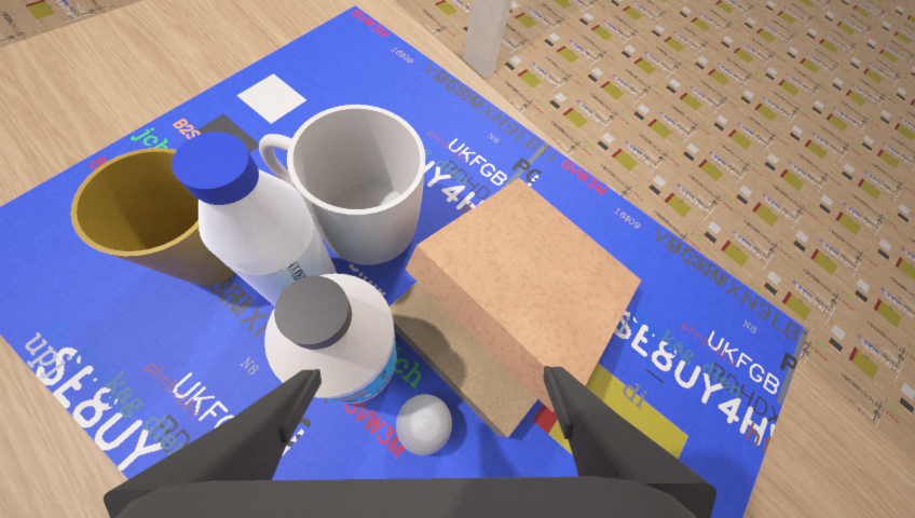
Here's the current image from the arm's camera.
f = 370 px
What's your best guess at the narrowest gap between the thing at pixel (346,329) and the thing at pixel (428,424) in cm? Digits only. 2.0
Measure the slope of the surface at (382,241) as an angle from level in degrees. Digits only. 88
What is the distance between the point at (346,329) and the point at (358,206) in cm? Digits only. 20.0
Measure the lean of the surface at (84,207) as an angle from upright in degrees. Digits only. 8
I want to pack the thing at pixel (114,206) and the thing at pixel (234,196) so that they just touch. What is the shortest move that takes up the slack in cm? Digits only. 1.5
